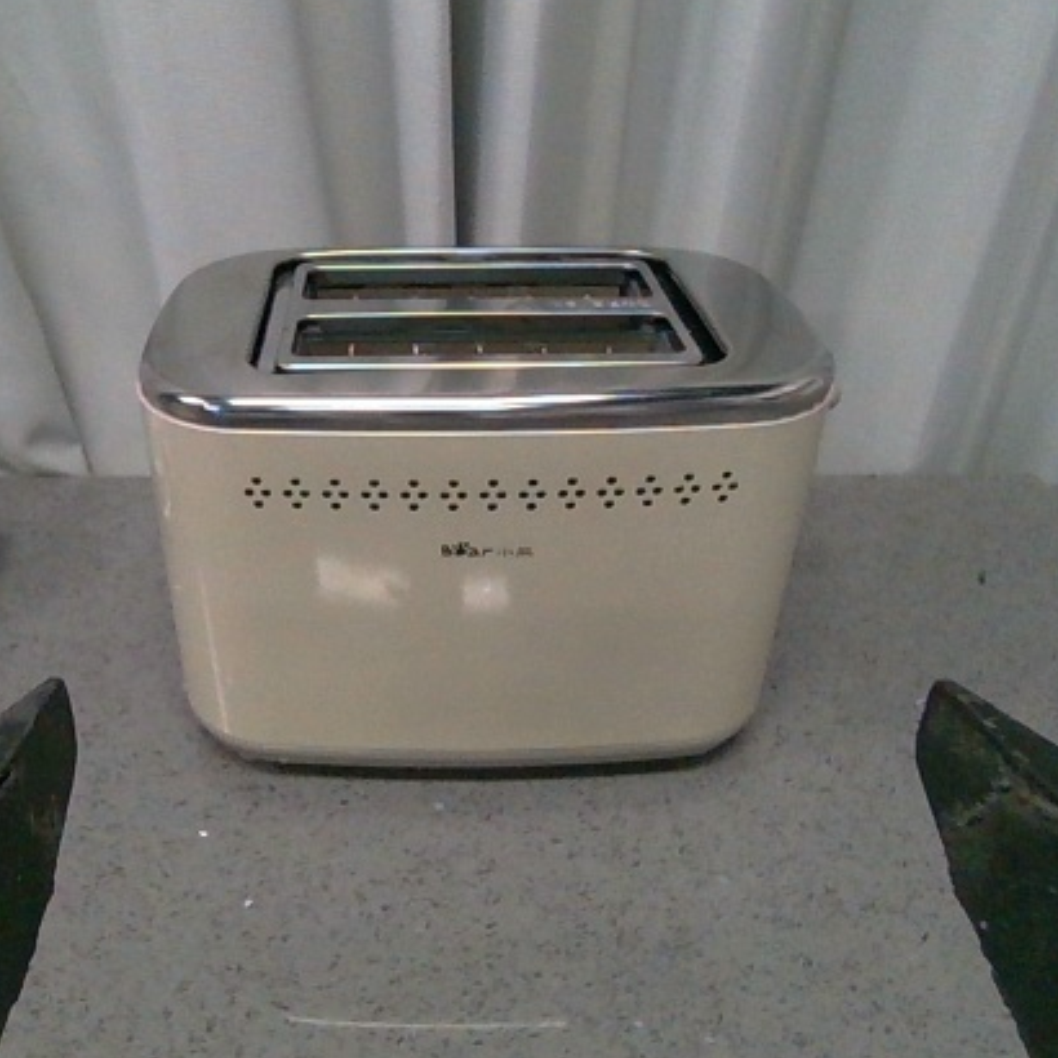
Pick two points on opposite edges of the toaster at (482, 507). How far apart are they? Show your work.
True size ≈ 23.3 cm
Edges: (158, 507), (801, 507)
Size in pixels = 801 - 158 = 643 px
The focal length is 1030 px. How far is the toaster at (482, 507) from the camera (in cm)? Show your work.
Distance from the camera = focal length * true size / size in pixels = 1030 * 23.3 / 643 = 37.3 cm
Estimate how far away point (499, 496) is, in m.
0.350
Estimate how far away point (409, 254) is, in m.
0.449
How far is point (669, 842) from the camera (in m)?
0.404
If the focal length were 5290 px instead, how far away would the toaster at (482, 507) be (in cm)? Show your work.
Distance from the camera = focal length * true size / size in pixels = 5290 * 23.3 / 643 = 191.7 cm
